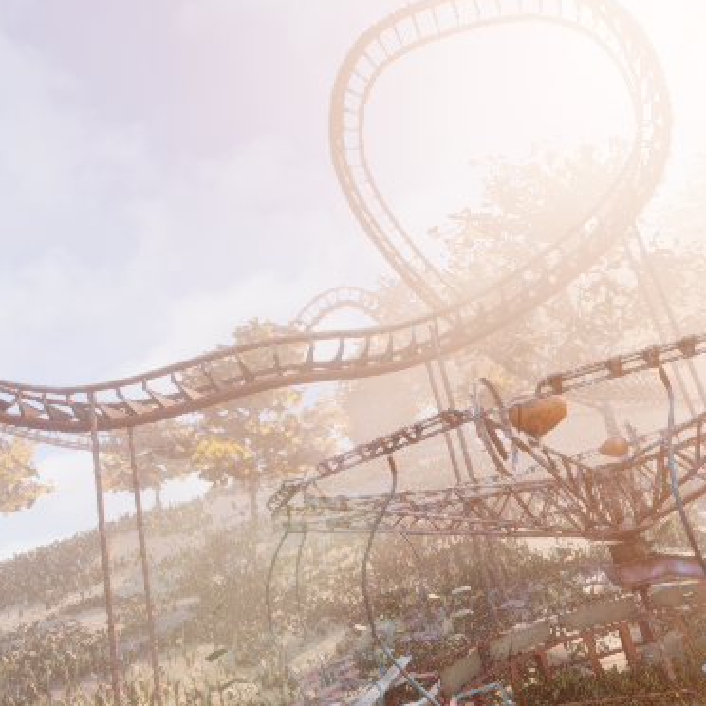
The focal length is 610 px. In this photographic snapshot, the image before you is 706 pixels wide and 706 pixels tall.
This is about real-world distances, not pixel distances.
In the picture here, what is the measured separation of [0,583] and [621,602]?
176 feet

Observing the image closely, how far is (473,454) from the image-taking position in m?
76.3

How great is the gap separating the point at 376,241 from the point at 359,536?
22.6 m

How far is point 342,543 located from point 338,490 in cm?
2341

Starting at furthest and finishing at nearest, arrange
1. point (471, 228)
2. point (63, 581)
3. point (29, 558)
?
1. point (29, 558)
2. point (63, 581)
3. point (471, 228)

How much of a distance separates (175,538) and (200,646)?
100ft

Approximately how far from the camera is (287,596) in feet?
103

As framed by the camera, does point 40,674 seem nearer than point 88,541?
Yes

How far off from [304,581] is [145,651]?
9303 mm

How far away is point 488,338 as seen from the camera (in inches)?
1147

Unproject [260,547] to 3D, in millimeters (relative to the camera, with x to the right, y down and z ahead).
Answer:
(-6654, 14727, 47034)

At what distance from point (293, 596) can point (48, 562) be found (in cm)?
3269

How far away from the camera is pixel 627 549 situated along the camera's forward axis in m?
8.47

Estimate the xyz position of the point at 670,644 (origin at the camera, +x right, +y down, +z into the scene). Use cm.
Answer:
(709, 646, 1287)

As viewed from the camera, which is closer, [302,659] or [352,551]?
[302,659]

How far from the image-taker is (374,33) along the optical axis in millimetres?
24322

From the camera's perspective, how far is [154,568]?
48.1 m

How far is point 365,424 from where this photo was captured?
70.1 meters

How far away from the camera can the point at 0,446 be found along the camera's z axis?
189ft

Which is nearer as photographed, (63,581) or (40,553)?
(63,581)

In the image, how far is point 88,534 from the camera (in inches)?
2492

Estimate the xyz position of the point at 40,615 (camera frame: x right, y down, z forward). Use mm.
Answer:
(-19407, 16610, 40692)

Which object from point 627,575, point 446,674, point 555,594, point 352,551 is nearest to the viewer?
point 627,575
